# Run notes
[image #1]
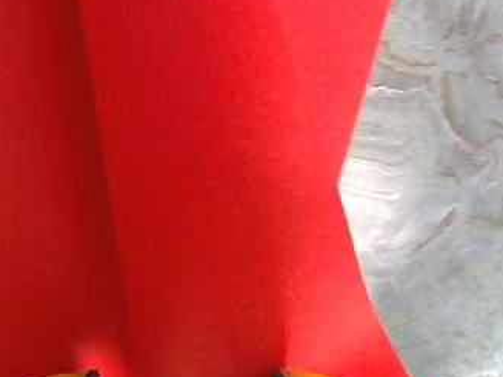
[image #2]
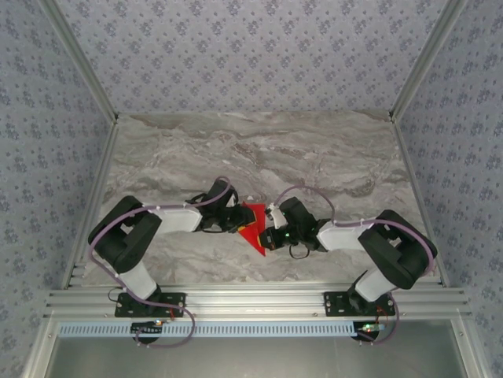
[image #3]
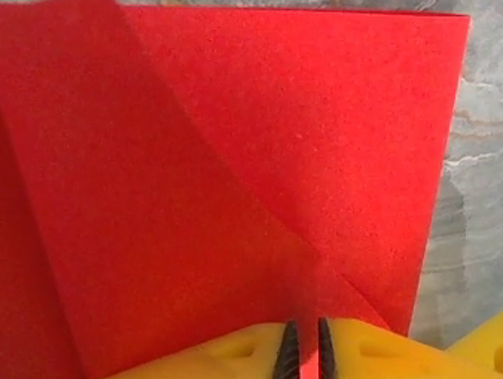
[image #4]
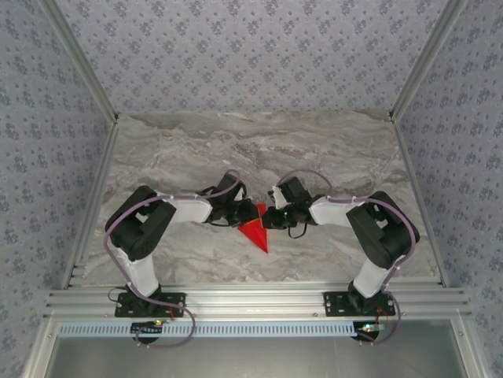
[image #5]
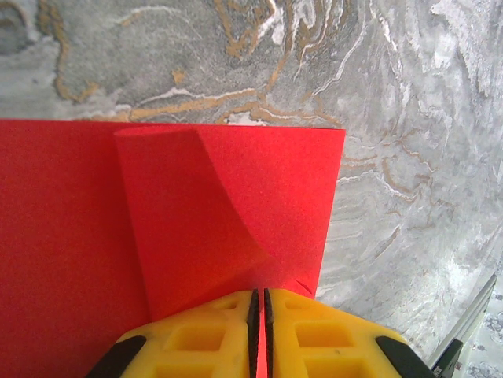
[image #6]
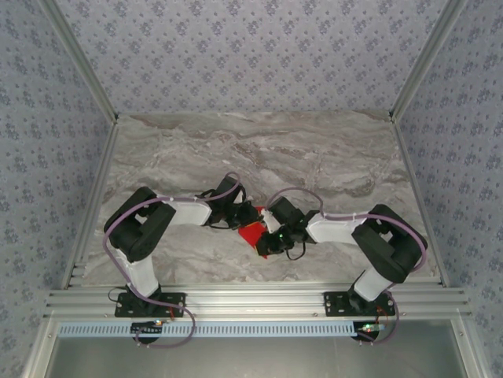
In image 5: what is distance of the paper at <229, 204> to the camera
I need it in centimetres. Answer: 7.5 centimeters
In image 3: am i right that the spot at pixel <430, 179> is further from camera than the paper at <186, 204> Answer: yes
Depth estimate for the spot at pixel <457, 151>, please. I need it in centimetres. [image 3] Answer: 10.8 centimeters
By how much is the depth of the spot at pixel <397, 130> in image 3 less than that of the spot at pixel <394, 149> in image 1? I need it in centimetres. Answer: 5.7 centimeters
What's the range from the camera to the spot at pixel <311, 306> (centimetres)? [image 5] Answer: 7.6 centimeters
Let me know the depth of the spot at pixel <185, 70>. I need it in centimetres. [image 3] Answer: 6.5 centimeters
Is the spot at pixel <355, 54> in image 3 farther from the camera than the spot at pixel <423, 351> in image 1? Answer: no
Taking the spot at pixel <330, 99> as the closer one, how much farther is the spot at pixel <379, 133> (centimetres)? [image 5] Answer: 2.6 centimeters
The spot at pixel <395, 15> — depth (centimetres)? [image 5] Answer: 10.4 centimeters
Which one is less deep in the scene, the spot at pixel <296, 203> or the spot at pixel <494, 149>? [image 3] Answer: the spot at pixel <296, 203>
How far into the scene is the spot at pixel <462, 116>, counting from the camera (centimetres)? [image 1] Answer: 17.2 centimeters
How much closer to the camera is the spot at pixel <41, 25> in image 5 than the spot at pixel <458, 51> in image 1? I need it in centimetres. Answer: 11.3 centimeters
